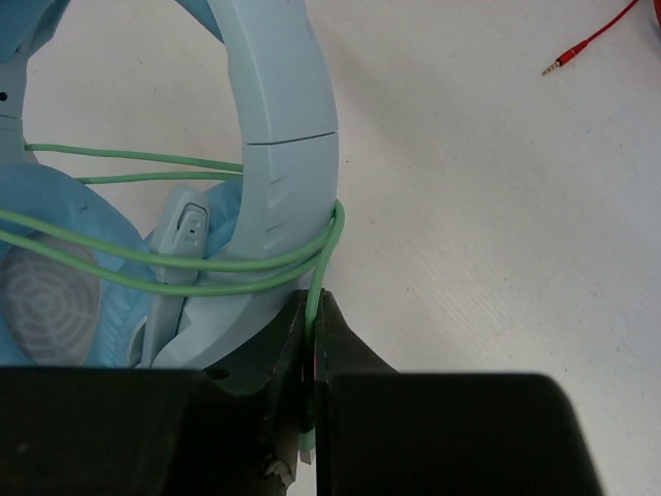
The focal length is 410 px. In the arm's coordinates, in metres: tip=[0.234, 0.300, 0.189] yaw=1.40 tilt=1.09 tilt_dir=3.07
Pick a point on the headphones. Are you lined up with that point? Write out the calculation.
Headphones: at (63, 281)
Spot straight below the gripper: (361, 317)
Error right in the image ≈ -0.107 m
Error up in the image ≈ 0.008 m
Image right, in the arm's axes = (cos(yaw), sin(yaw)) = (cos(1.40), sin(1.40)) = (0.170, 0.985)
Image up, in the arm's axes = (-sin(yaw), cos(yaw)) = (-0.985, 0.170)
Move = error right · image right + error up · image up = -0.107 · (0.170, 0.985) + 0.008 · (-0.985, 0.170) = (-0.026, -0.104) m
Goal = tip + move = (0.234, 0.300) + (-0.026, -0.104) = (0.208, 0.196) m
Length of the move = √((-0.026)² + (-0.104)²) = 0.107 m
Lined up (within 0.02 m)? 0.107 ≥ 0.02, so no
